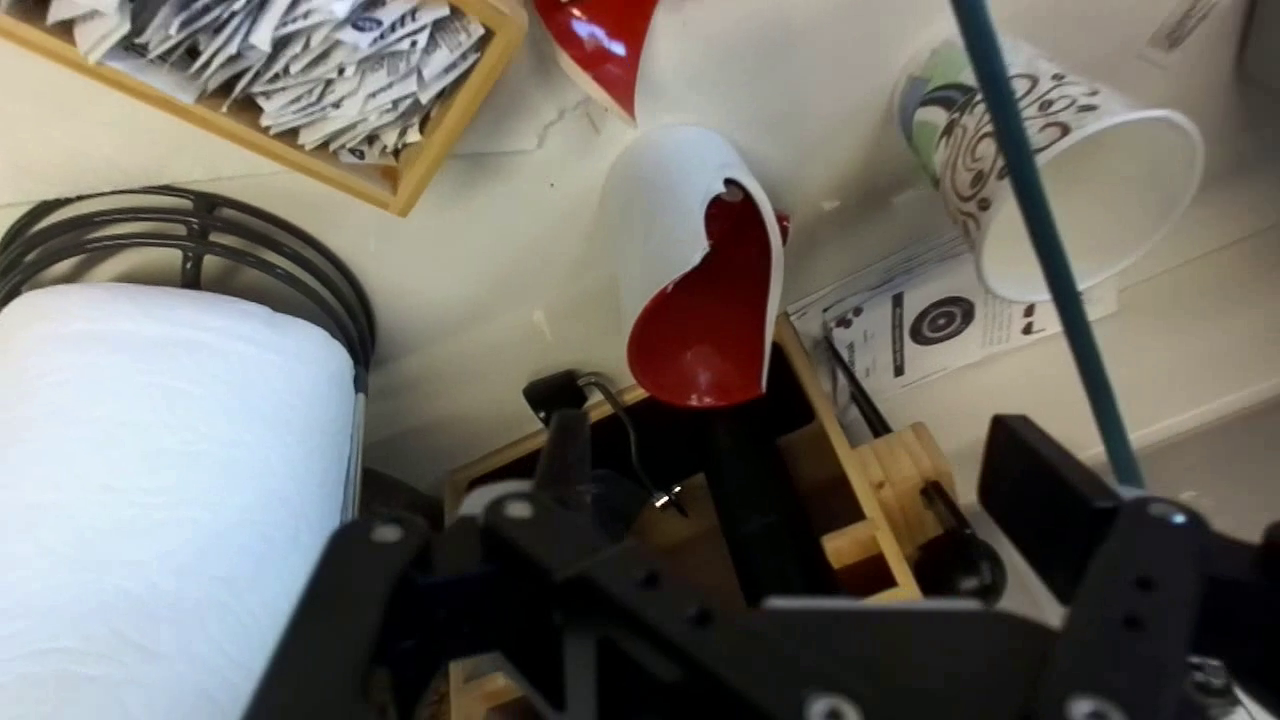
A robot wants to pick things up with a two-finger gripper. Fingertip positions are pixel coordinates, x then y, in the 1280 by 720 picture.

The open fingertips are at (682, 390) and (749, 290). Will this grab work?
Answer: Yes

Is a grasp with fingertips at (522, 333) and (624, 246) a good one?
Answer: No

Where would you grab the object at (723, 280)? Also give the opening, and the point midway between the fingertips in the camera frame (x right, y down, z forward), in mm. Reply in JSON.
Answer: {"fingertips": [[598, 306], [782, 326]], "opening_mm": 90, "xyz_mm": [22, -20, 325]}

